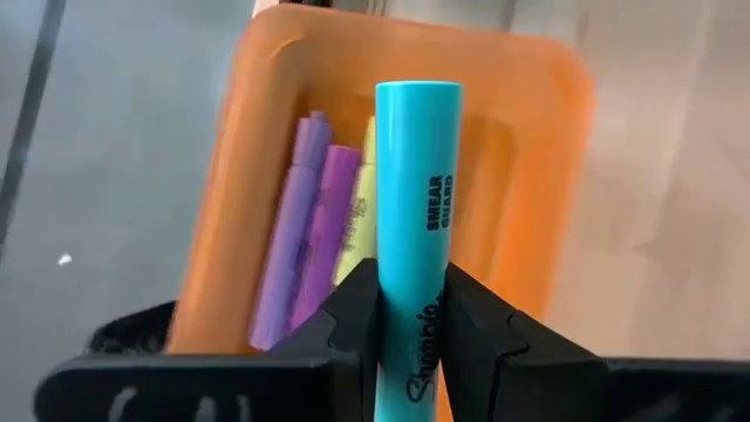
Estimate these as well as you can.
The distance separating the teal marker near <417, 104> from the fingertips is 0.055 m.
